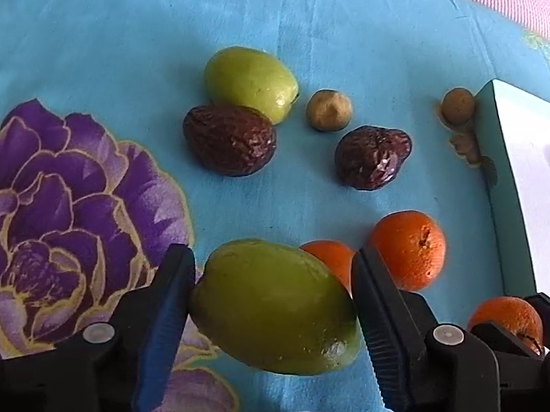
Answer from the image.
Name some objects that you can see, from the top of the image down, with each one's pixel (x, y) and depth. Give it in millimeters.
dark red dried date: [226, 140], 182 mm
dark red dried date: [367, 158], 197 mm
orange tangerine: [411, 246], 175 mm
orange tangerine: [338, 257], 161 mm

